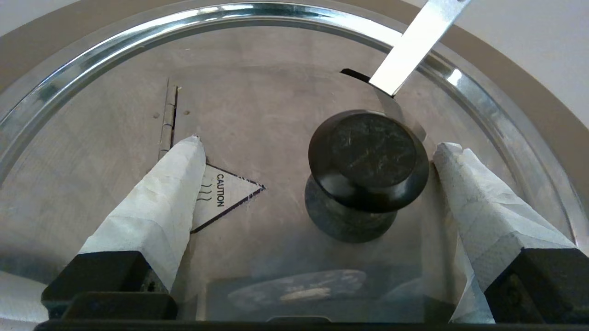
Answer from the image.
- point [238, 122] range from camera: 14.7 centimetres
